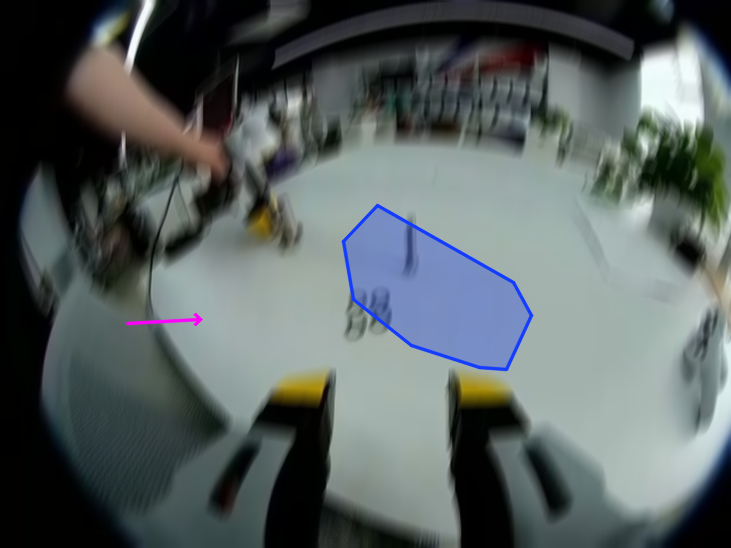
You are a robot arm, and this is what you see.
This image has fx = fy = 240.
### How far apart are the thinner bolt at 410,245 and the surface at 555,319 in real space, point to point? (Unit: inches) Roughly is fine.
Roughly 7 in in a straight line.

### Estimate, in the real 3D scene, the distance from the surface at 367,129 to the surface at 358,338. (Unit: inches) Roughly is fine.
approx 146 in

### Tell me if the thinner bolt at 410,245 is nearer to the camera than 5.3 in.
No

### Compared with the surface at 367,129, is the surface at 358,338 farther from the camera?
No

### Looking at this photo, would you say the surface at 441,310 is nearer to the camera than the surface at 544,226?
Yes

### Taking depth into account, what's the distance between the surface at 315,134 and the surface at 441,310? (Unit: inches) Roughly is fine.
approx 159 in

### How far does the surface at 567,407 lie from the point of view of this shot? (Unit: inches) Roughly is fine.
It's 5 in away.

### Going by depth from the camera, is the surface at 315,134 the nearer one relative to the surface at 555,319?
No

